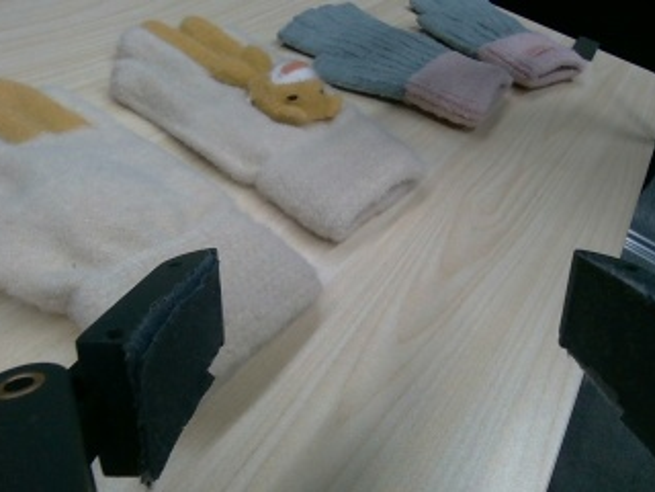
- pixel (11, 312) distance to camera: 0.159 m
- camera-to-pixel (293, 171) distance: 0.205 m
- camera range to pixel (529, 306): 0.190 m
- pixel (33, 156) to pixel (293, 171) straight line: 0.104 m
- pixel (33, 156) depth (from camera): 0.181 m
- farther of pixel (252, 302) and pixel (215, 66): Pixel (215, 66)
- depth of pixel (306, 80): 0.233 m
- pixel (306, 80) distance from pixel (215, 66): 0.059 m
